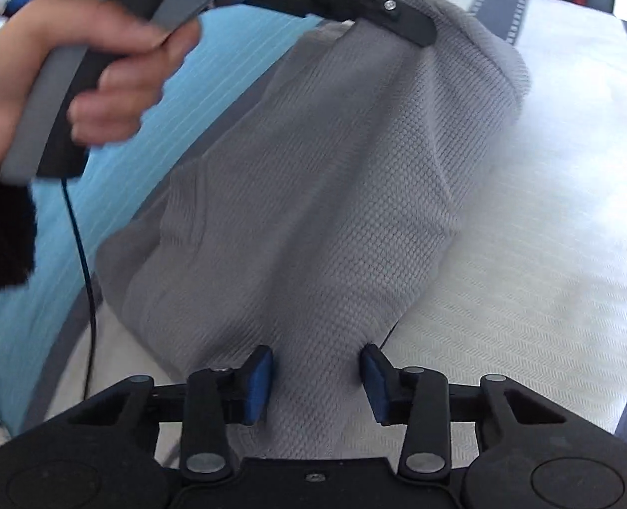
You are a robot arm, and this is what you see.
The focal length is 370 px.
Operator: How far back from the lens is the striped bedspread at x=543, y=250 in inches? Answer in a sentence.
Robot: The range from the camera to the striped bedspread at x=543, y=250 is 6.7 inches.
Operator: When you look at this picture and think about how far things are from the camera, which would you say is nearer, the bed at x=543, y=224 or the surface at x=234, y=91? Answer in a sentence.
Robot: Checking the bed at x=543, y=224 against the surface at x=234, y=91, the one with less depth is the bed at x=543, y=224.
Operator: Which is nearer to us in this shot, the surface at x=406, y=52 or the surface at x=40, y=20? Answer in a sentence.
Robot: Out of the surface at x=406, y=52 and the surface at x=40, y=20, closest to the camera is the surface at x=40, y=20.
